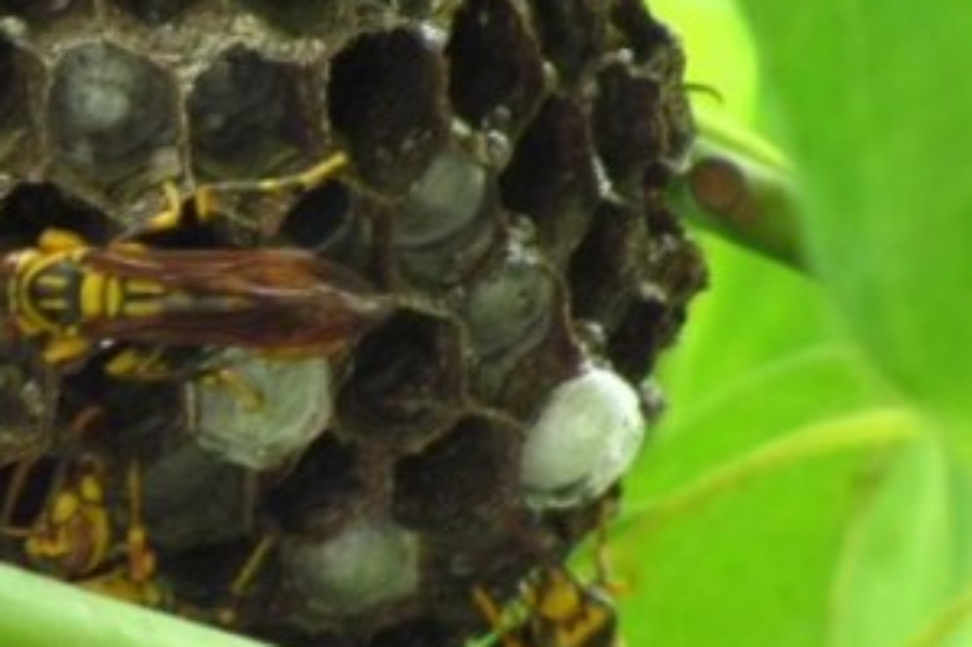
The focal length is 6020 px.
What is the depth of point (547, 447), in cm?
30.0
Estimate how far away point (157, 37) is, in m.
0.294
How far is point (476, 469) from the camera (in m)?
0.301
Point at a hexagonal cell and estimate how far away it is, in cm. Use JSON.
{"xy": [388, 105], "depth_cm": 29.6}
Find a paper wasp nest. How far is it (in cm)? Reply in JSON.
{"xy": [82, 76], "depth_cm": 29.2}
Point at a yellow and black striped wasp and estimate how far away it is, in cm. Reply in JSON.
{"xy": [180, 294], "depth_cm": 28.5}
